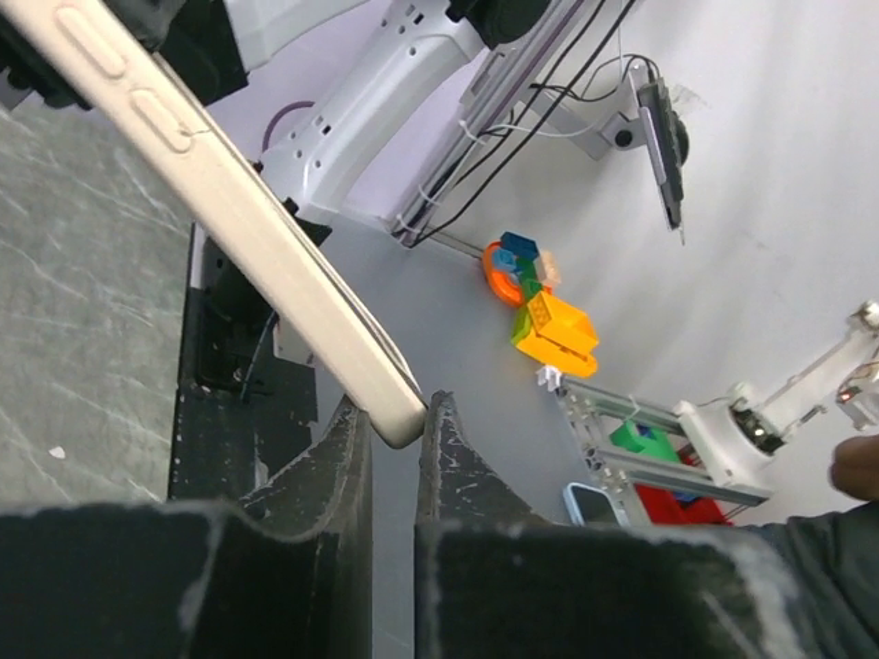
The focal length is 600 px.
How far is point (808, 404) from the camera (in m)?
0.917
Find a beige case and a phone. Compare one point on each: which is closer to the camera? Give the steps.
Beige case: at (125, 81), depth: about 10.1 cm
Phone: at (591, 507), depth: about 68.6 cm
Compare the depths: 10.1 < 68.6
Answer: beige case
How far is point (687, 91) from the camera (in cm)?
104.9
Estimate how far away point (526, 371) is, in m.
0.831
